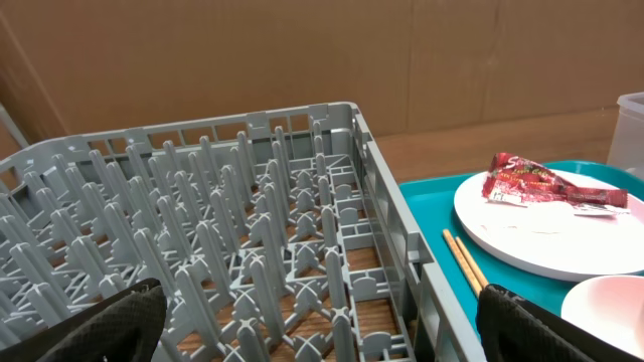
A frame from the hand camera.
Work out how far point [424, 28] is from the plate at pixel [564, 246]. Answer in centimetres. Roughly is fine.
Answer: 39 centimetres.
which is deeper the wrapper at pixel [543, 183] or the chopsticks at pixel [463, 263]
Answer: The wrapper.
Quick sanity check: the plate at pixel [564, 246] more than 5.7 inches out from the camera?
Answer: Yes.
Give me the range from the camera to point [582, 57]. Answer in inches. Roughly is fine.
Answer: 23 inches.
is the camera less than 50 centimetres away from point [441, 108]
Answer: No.
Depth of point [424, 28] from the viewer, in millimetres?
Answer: 528 millimetres.
